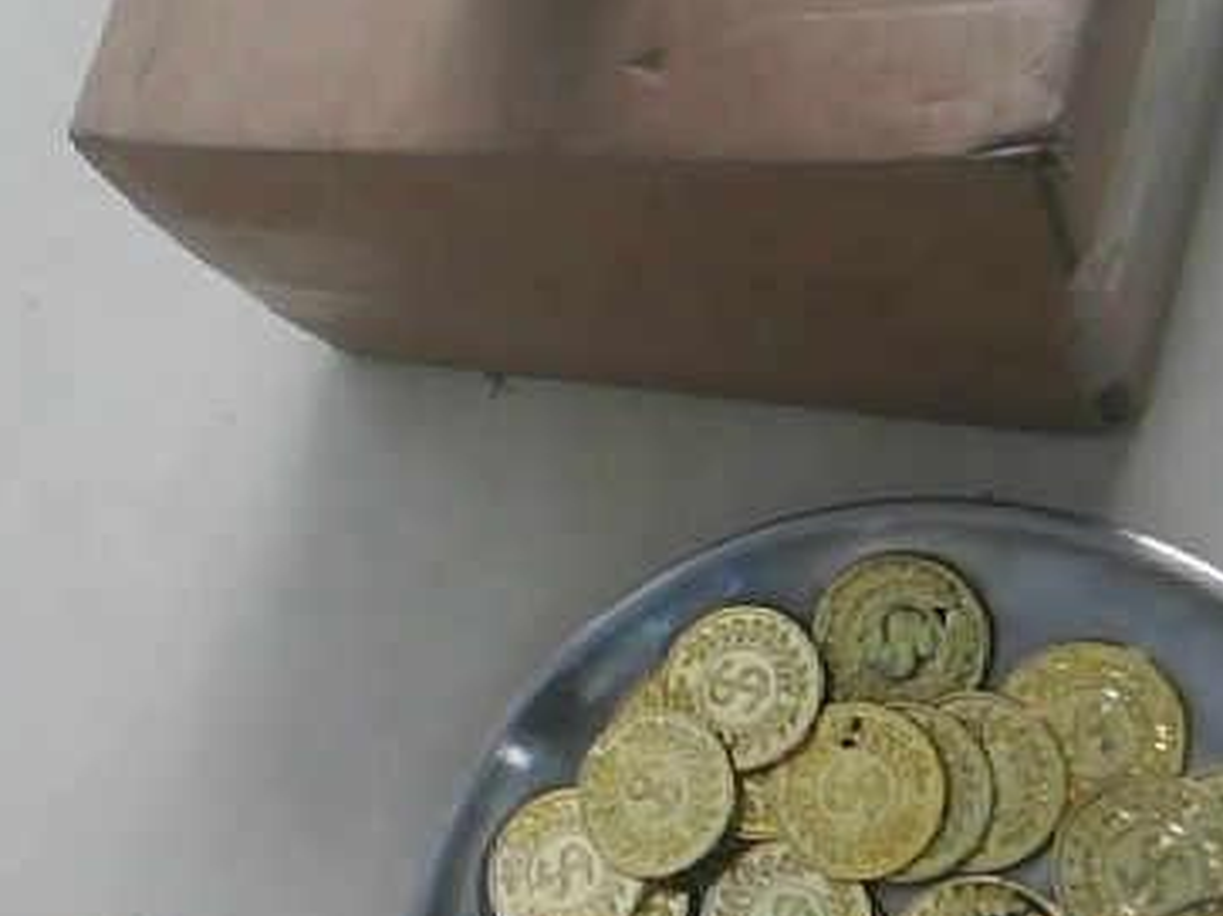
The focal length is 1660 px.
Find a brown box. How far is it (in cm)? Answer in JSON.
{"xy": [856, 147], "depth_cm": 25.0}
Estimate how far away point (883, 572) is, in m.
0.335
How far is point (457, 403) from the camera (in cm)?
41.6
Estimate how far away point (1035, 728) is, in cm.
31.5
